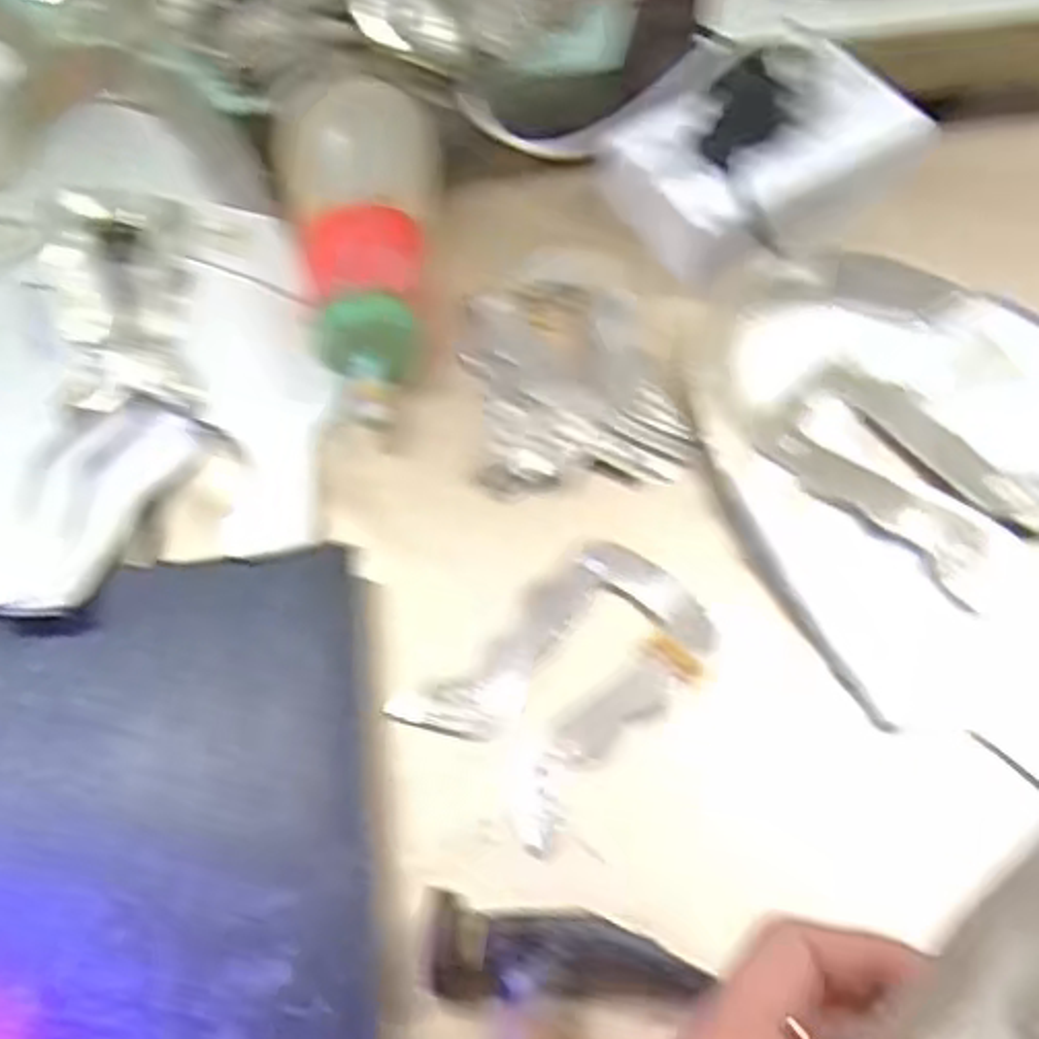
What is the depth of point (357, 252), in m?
0.48
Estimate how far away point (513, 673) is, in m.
0.42
